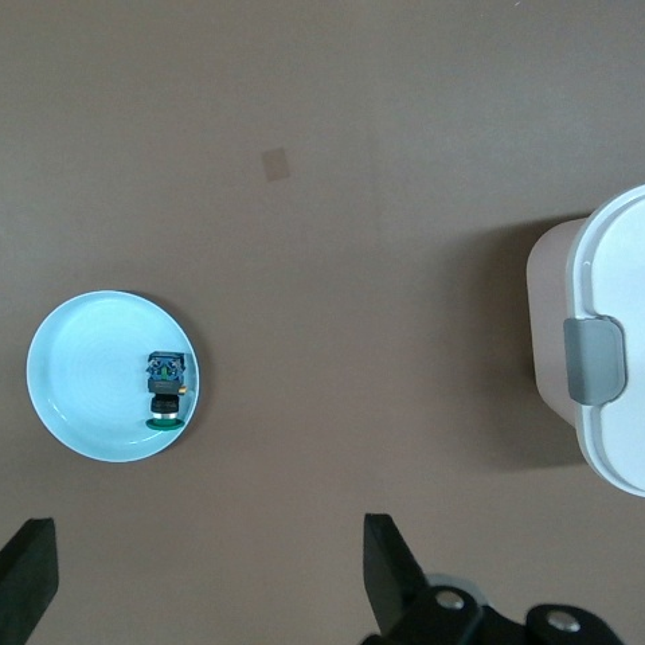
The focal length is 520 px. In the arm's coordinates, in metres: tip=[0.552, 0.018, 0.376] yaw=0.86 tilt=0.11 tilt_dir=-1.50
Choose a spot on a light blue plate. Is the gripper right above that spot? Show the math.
Light blue plate: at (90, 348)
Where the gripper would land: (266, 325)
Error right in the image ≈ -0.187 m
Error up in the image ≈ -0.023 m
Image right, in the arm's axes = (cos(yaw), sin(yaw)) = (cos(0.86), sin(0.86)) = (0.652, 0.758)
Image up, in the arm's axes = (-sin(yaw), cos(yaw)) = (-0.758, 0.652)
Move = error right × image right + error up × image up = -0.187 × (0.652, 0.758) + (-0.023) × (-0.758, 0.652) = (-0.104, -0.157) m
Target = tip + move = (0.552, 0.018) + (-0.104, -0.157) = (0.448, -0.139) m
Distance to move = √((-0.104)² + (-0.157)²) = 0.188 m
Lined up (within 0.02 m)? 0.188 ≥ 0.02, so no
